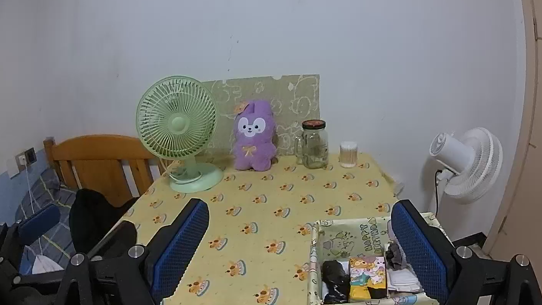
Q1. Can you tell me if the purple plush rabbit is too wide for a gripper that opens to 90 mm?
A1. yep

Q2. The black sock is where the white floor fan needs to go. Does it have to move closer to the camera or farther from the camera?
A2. closer

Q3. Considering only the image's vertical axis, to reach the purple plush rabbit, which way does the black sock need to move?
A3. up

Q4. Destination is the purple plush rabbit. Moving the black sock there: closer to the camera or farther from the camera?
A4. farther

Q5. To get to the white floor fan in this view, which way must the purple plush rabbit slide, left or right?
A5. right

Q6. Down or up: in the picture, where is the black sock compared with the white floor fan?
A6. down

